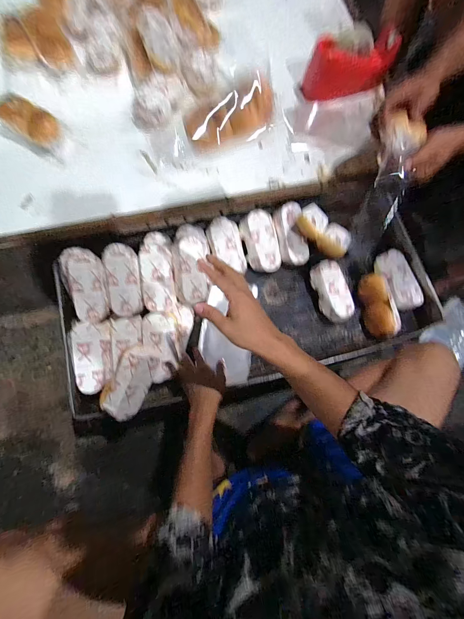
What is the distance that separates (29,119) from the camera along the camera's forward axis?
59.6 cm

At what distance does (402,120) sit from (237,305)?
1.506 feet

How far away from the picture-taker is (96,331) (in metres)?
0.568

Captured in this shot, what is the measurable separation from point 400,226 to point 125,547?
3.286 feet

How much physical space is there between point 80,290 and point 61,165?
286 millimetres

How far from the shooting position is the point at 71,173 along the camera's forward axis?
609 mm

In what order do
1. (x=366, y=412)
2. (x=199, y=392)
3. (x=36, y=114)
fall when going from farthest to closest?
(x=36, y=114) > (x=199, y=392) > (x=366, y=412)

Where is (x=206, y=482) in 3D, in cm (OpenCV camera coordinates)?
(-3.8, 25.4, 41.2)

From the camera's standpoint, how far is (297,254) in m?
0.680

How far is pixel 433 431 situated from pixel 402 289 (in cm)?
45.7

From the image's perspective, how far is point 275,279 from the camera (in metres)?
0.698

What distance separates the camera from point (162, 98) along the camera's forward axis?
616mm

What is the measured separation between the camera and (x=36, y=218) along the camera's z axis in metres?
0.585

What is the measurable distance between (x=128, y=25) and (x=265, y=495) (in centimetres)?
112.4

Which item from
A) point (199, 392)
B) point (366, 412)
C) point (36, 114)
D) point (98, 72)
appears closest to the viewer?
point (366, 412)

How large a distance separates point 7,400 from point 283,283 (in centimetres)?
81.5

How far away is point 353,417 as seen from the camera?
1.124ft

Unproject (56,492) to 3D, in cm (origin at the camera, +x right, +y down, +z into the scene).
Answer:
(-45.1, 47.0, 71.6)

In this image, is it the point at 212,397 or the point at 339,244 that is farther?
the point at 339,244

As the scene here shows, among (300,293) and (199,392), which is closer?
(199,392)

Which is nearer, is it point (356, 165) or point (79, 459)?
point (356, 165)

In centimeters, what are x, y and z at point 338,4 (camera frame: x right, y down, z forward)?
(30.6, -88.0, 80.5)

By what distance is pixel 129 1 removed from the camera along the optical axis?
0.724 meters
